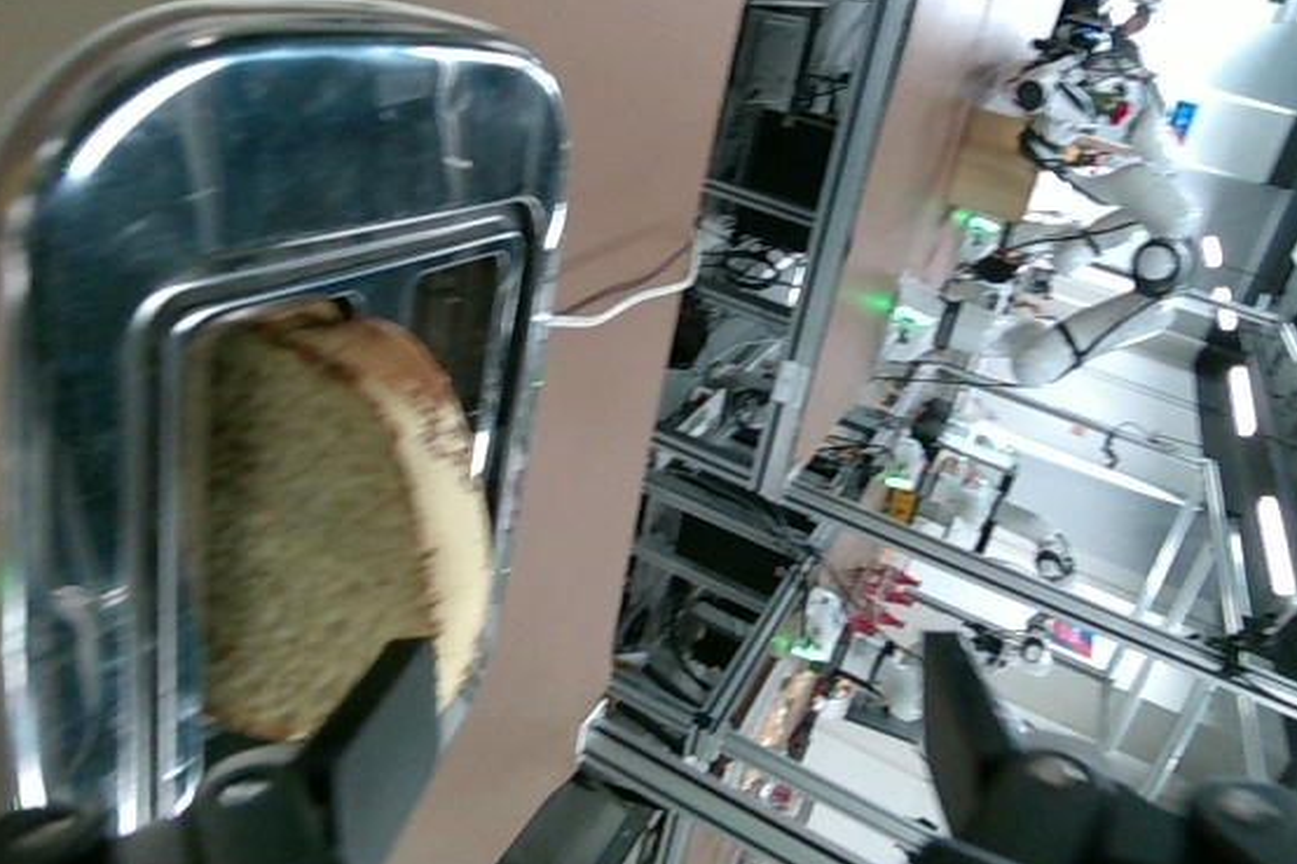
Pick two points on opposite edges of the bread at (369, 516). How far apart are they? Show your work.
True size ~ 5.5 cm
Endpoints: (198, 523), (488, 512)
Size in the image = sqrt((488 - 198)**2 + (523 - 512)**2) = 290 px
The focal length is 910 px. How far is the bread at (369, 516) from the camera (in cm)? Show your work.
Depth = focal length * true size / size in the image = 910 * 5.5 / 290 = 17.3 cm
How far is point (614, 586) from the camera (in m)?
0.952
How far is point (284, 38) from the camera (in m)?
0.152
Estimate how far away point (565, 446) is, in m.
0.731
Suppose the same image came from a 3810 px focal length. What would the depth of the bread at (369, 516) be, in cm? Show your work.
Depth = focal length * true size / size in the image = 3810 * 5.5 / 290 = 72.3 cm
